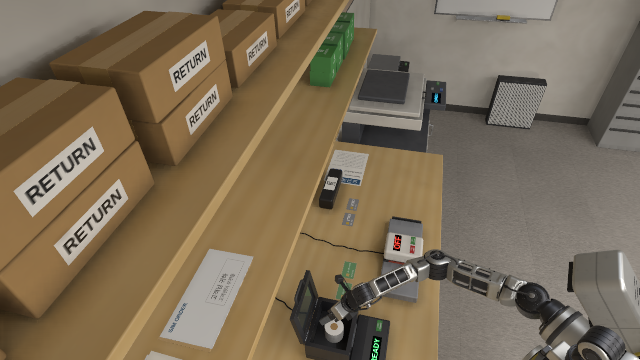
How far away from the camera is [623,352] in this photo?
0.72m

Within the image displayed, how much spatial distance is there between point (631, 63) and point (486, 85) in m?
1.15

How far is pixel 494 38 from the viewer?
11.950 feet

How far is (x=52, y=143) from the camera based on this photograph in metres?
0.35

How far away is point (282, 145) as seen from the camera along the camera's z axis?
3.999 ft

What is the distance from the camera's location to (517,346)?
88.83 inches

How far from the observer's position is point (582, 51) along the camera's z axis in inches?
138.94

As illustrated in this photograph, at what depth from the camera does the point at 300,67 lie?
770mm

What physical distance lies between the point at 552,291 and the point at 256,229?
7.754 feet

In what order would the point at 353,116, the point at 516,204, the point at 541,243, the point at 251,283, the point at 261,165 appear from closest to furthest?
the point at 251,283
the point at 261,165
the point at 353,116
the point at 541,243
the point at 516,204

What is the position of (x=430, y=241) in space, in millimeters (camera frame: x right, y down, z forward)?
(521, 290, 1836)

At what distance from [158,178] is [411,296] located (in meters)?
1.29

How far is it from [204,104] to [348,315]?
0.94 m

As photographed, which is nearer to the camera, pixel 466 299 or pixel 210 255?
pixel 210 255

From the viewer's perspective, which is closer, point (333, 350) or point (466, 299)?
point (333, 350)

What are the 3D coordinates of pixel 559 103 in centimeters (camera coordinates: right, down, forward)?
(238.9, -76.3, 388.0)

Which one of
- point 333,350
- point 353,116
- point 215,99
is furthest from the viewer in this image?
point 353,116

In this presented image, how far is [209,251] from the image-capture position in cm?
90.4

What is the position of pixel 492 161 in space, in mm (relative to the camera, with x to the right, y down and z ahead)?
(1572, -169, 3547)

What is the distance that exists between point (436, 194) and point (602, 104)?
2718 mm

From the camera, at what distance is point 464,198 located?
3.19 m

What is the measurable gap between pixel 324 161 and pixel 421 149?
154.6cm
